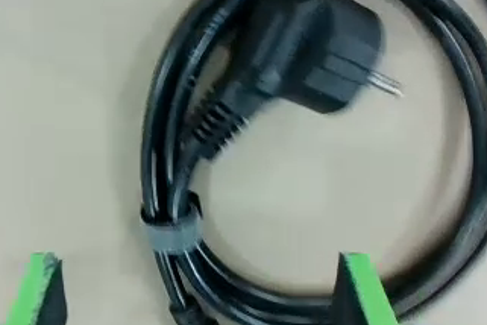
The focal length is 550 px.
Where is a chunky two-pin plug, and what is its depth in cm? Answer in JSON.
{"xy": [305, 49], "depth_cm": 15.6}
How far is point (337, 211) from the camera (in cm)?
20.4
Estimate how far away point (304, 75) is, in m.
0.156
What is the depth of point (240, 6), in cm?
16.6
